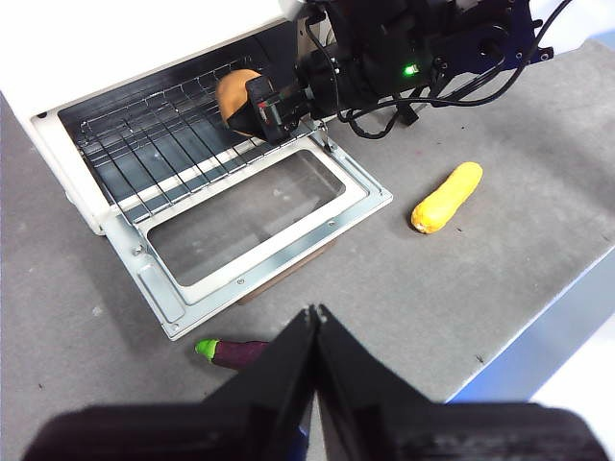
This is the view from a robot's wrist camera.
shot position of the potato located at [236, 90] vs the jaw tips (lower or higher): higher
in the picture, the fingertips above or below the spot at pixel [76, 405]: above
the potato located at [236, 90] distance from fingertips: 0.38 metres
